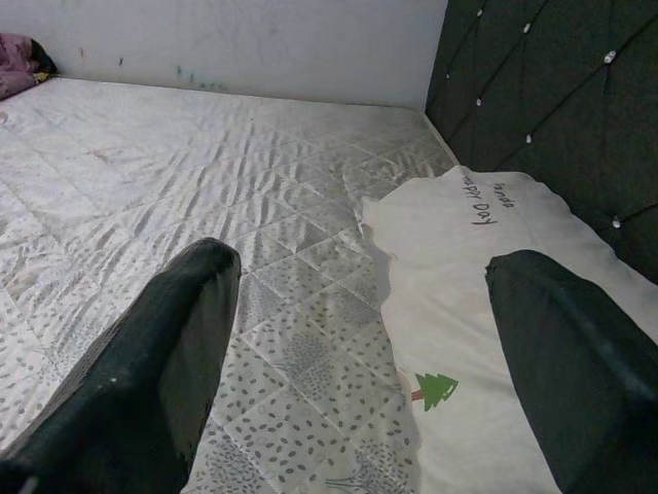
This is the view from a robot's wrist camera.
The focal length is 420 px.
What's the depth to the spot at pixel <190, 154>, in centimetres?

100.7

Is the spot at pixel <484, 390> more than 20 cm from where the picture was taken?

Yes.

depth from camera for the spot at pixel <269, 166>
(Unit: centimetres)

100.1

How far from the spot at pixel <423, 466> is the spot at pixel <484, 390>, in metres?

0.096

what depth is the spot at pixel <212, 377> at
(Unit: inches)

3.4

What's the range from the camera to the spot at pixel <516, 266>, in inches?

3.7

